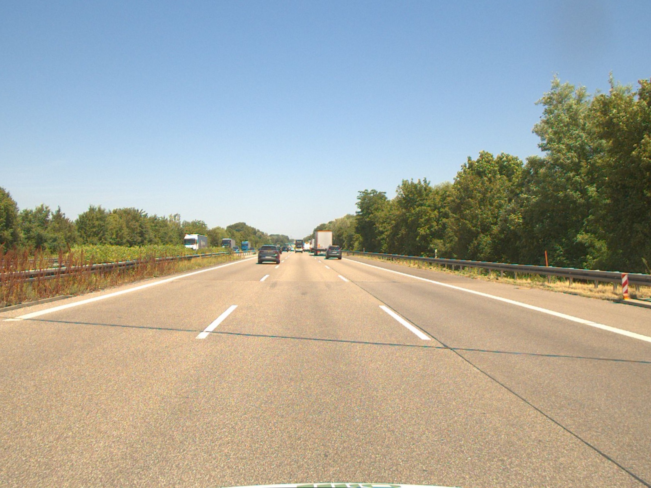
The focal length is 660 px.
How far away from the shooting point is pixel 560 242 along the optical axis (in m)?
32.8

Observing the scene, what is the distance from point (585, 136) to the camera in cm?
3192

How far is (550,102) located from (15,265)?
32278 mm

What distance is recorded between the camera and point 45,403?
618 cm

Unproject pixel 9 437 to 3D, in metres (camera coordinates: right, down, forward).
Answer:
(-2.43, 1.42, 5.03)

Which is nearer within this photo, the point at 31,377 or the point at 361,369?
the point at 31,377

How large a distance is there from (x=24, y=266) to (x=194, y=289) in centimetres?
560

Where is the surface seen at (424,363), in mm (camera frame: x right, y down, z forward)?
(1267, 1464, 8452)

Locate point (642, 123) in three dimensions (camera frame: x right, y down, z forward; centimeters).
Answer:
(1143, -416, 2385)

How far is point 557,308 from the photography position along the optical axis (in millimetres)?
15787

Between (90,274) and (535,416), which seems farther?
(90,274)

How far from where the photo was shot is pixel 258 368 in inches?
315

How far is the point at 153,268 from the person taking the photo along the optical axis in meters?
30.7

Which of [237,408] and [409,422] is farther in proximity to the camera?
[237,408]

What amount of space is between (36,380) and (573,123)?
31.1 m

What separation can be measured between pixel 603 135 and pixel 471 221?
74.3 feet

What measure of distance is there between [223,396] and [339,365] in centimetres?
211

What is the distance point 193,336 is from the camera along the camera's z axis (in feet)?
34.8

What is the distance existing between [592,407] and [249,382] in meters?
3.50

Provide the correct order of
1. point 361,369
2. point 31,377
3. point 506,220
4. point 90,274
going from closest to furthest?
1. point 31,377
2. point 361,369
3. point 90,274
4. point 506,220

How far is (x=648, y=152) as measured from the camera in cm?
2360

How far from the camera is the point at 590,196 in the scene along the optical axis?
3117 centimetres

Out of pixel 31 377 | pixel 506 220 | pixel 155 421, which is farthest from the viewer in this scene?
pixel 506 220
